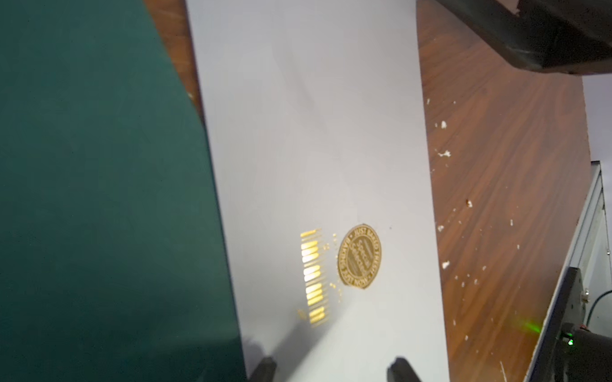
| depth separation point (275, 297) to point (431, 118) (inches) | 2.2 |
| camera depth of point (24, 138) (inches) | 2.6 |
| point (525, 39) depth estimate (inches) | 5.2 |
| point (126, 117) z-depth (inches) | 3.0 |
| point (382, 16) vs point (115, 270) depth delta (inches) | 2.2 |
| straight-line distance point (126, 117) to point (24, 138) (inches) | 0.7 |
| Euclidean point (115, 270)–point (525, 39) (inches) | 7.0 |
